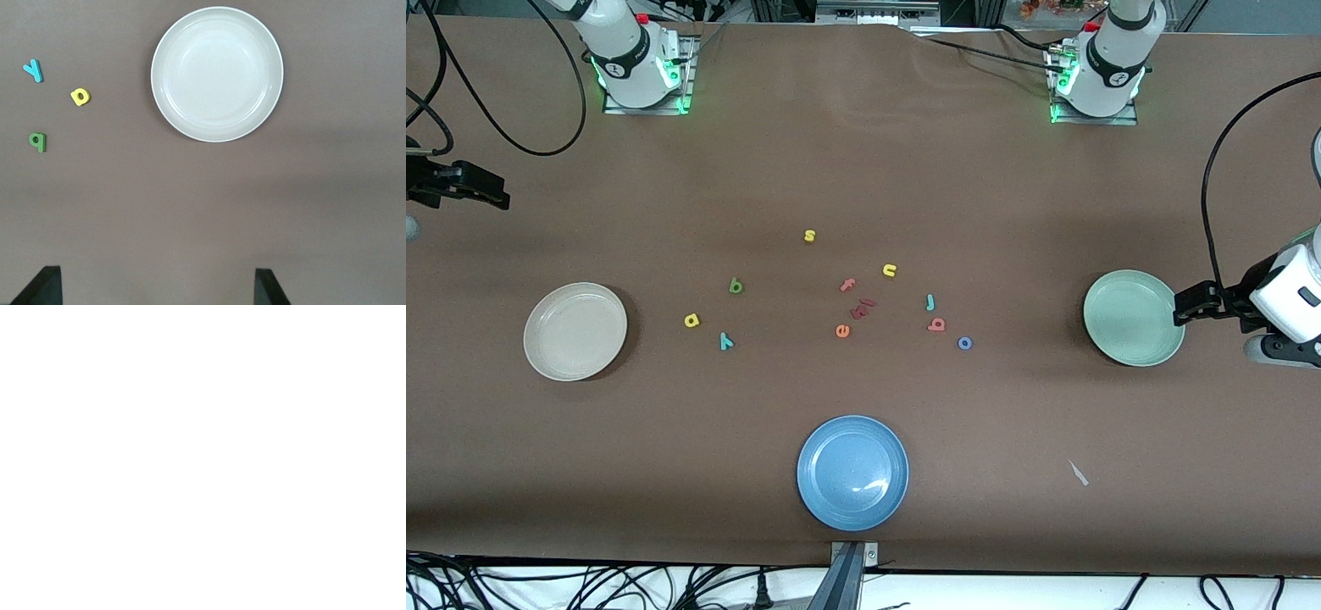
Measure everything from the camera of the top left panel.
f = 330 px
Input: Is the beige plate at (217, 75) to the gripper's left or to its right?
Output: Right.
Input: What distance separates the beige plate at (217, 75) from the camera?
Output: 20.0in.
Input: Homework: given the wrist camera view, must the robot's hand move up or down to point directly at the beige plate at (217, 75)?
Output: Up.
